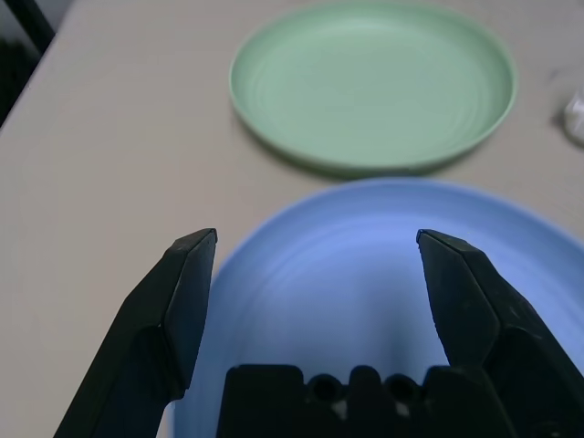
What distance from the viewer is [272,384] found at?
0.06m

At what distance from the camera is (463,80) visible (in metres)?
0.26

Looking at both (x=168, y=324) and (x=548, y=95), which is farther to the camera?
(x=548, y=95)

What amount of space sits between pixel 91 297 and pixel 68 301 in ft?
0.04

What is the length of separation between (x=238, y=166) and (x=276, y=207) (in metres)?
0.04

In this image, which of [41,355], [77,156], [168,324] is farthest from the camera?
[77,156]

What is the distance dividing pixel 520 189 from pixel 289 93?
0.17 metres

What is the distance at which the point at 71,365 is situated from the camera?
0.17 meters

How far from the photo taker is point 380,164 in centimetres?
20.1

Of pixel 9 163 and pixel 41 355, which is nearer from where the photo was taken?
pixel 41 355

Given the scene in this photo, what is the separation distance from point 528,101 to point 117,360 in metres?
0.30

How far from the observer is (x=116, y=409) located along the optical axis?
6.3 cm

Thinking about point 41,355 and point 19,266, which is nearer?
point 41,355

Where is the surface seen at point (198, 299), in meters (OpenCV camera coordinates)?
(-0.027, 0.023, 0.101)

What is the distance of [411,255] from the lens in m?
0.19

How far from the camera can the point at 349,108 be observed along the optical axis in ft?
0.84

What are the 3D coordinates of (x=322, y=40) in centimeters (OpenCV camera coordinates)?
(2.5, -15.2, 30.4)

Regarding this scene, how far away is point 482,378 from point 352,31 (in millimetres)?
308

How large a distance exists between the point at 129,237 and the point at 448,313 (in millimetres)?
180

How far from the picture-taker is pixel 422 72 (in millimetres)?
271

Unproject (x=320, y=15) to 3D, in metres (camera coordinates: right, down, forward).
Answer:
(0.023, -0.175, 0.305)

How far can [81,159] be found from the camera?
25.6 centimetres

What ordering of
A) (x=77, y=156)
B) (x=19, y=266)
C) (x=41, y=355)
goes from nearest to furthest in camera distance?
(x=41, y=355) < (x=19, y=266) < (x=77, y=156)
